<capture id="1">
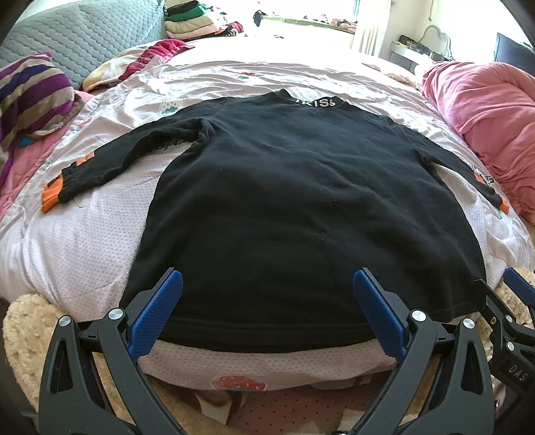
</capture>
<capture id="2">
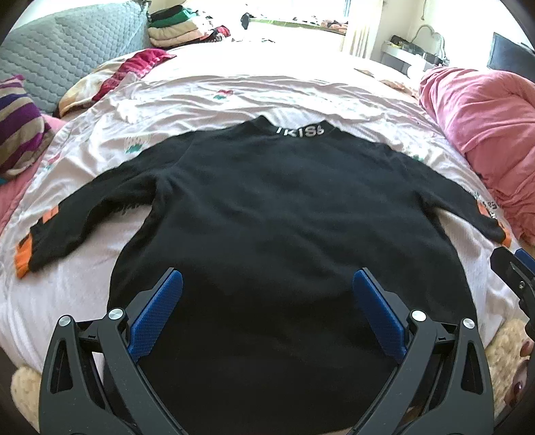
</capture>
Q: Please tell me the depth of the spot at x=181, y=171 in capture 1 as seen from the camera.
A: 208 millimetres
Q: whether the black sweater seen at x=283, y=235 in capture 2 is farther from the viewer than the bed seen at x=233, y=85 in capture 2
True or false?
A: False
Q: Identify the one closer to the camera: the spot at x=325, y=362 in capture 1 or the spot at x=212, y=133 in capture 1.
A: The spot at x=325, y=362 in capture 1
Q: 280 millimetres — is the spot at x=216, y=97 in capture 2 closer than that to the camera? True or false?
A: False
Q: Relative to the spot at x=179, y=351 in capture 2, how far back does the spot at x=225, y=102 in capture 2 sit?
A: 308 millimetres
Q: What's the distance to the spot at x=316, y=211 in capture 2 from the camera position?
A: 252 millimetres
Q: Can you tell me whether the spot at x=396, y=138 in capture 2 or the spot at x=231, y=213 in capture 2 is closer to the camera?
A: The spot at x=231, y=213 in capture 2
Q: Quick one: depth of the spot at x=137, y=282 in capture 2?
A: 154 millimetres
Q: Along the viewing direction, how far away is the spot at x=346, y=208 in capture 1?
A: 210 millimetres
